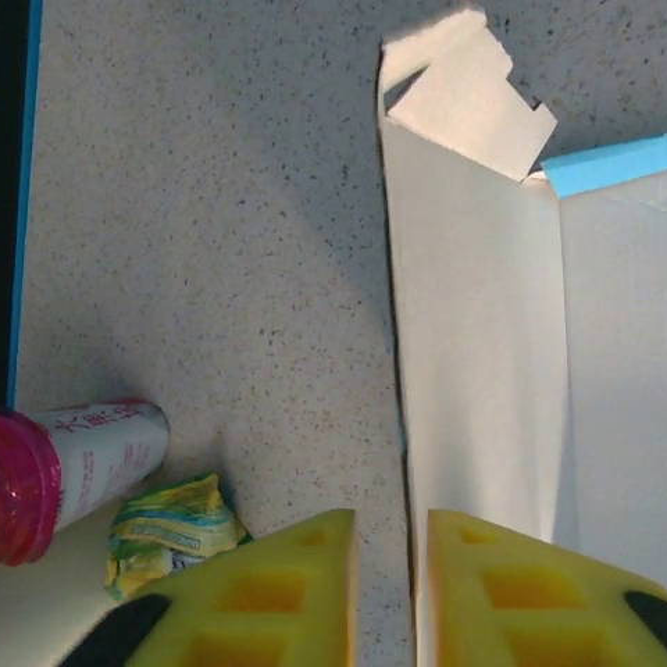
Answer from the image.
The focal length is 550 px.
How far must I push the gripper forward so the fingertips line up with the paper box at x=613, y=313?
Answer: roughly 14.8 centimeters
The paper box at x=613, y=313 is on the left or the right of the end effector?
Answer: right
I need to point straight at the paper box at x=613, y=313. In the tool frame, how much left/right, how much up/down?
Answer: right by 9.6 centimeters and down by 2.2 centimeters
